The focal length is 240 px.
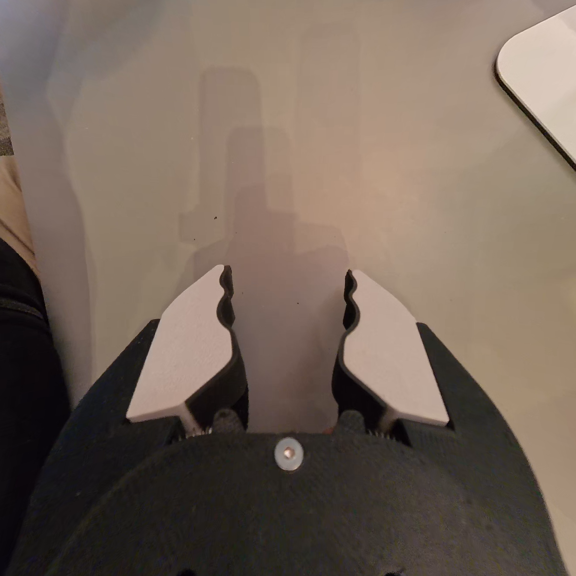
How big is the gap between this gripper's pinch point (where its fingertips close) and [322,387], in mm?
75

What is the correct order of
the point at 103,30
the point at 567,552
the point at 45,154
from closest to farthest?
1. the point at 567,552
2. the point at 45,154
3. the point at 103,30

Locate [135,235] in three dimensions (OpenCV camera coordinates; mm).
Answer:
(-116, -40, 184)

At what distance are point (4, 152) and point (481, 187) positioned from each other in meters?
1.75

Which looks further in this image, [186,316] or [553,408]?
[553,408]

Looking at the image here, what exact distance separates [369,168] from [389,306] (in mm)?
121

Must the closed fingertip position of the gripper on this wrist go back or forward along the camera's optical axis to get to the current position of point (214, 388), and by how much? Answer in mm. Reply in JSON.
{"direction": "back", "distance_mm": 77}

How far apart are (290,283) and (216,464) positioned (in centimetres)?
12.3

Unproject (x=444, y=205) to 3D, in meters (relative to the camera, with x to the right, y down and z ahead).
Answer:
(0.104, -0.055, 0.161)

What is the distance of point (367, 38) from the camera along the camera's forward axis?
19.3 centimetres

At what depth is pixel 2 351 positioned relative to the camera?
14.8 centimetres

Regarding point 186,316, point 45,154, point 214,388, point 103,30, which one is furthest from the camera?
point 103,30

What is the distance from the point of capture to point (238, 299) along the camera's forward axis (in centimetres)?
16.6

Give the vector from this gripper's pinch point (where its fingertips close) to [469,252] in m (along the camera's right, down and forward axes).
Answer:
(0.115, -0.012, 0.010)

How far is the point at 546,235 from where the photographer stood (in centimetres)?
14.9

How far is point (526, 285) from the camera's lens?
14.6 cm

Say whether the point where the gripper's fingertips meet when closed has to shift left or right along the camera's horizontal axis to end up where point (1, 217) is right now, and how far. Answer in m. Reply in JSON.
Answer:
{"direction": "left", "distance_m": 0.265}

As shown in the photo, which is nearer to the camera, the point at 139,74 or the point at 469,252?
the point at 469,252

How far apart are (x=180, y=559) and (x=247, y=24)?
1.054 ft

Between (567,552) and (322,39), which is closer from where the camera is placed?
(567,552)

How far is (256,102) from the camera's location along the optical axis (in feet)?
0.64

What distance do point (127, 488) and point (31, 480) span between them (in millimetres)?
185

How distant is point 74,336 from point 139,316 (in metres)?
0.05

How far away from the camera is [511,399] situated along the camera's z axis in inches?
5.33

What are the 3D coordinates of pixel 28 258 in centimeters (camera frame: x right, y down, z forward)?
(-22.2, -2.6, 20.7)

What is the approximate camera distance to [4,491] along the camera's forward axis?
138 millimetres

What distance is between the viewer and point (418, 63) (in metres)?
0.18
